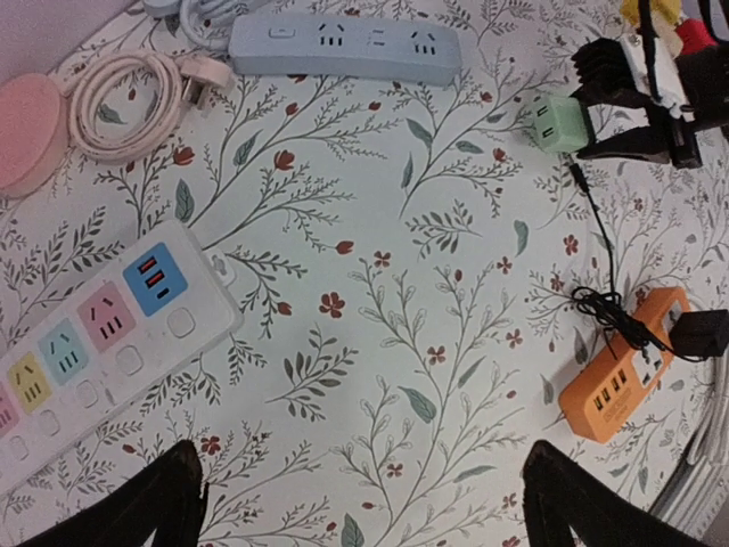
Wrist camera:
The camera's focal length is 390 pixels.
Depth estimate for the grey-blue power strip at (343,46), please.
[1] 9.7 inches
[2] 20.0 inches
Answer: 1
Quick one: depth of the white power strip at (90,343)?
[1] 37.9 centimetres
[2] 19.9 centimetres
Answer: 2
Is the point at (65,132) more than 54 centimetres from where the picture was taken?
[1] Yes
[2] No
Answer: 2
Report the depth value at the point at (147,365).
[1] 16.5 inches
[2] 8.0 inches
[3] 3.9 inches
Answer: 2
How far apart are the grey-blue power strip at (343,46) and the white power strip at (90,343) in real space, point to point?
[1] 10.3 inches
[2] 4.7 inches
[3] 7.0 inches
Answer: 1
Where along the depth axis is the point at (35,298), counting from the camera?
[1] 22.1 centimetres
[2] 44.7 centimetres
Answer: 1
